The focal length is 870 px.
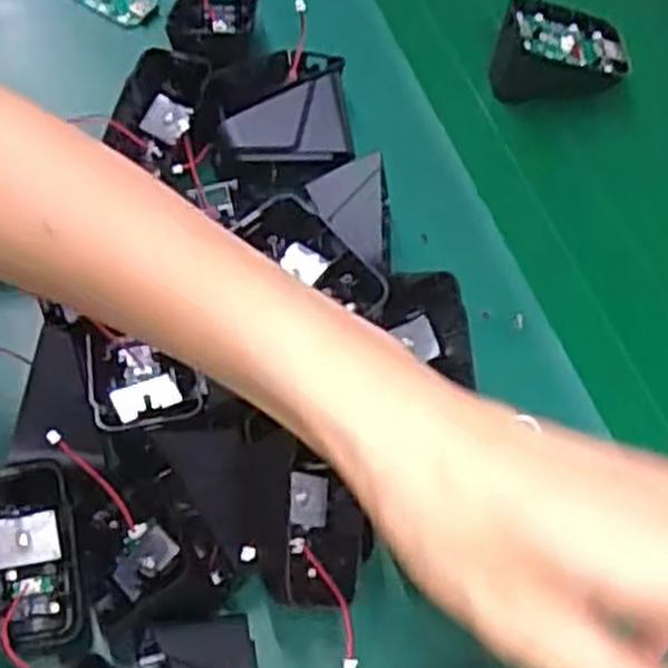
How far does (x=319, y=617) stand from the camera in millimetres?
339

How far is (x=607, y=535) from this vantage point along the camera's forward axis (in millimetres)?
217

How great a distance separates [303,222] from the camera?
0.379 meters

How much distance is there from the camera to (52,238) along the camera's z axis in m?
0.241

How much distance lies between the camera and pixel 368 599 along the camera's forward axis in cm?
33.8

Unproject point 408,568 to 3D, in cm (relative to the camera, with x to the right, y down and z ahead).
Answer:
(1.9, 6.3, 22.7)

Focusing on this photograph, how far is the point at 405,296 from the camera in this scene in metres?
0.385

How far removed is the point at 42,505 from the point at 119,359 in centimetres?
8.2

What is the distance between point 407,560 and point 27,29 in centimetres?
44.7

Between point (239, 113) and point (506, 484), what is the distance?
260 millimetres

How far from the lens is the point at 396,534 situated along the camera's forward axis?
22.5 centimetres

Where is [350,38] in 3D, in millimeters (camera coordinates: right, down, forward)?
(8, -192, 613)

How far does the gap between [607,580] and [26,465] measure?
218 millimetres

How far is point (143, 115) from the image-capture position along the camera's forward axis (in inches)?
17.95

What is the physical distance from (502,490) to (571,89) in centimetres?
35.6

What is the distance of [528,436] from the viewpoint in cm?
23.5

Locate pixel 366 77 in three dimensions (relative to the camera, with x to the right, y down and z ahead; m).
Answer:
(0.018, -0.170, 0.624)
